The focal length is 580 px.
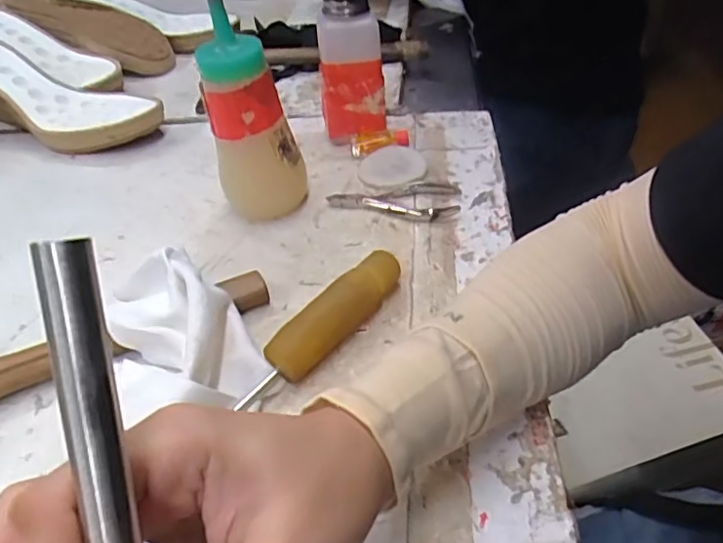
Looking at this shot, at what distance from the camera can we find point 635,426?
0.521 meters

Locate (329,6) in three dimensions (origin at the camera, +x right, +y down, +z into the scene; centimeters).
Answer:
(-2.6, -21.7, 48.3)

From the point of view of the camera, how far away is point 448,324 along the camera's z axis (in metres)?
0.265

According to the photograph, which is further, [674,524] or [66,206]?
[66,206]

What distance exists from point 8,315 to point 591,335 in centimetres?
36.8

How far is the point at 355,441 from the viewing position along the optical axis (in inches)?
8.05

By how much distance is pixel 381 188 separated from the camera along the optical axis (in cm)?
47.9

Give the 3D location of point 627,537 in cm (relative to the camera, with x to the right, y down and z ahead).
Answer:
(19.3, 19.2, 40.8)

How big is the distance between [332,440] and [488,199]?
30.6 cm

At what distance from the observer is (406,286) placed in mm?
386

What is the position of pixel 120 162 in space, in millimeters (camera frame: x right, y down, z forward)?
(-219, -99, 553)

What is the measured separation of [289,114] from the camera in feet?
2.009

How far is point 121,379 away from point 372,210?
0.706ft

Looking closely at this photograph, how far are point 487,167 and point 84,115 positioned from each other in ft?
1.297

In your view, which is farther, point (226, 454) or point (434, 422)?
point (434, 422)

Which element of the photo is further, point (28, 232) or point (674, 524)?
point (28, 232)

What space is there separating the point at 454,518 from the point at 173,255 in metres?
0.225

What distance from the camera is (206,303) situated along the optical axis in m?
0.329

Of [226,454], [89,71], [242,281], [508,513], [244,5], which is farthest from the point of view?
[244,5]

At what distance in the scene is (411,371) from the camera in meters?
0.243

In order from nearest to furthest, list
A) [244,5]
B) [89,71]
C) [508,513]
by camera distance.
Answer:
[508,513], [89,71], [244,5]

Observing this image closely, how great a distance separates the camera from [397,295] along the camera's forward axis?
0.380 meters

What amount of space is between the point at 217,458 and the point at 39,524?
0.046 meters
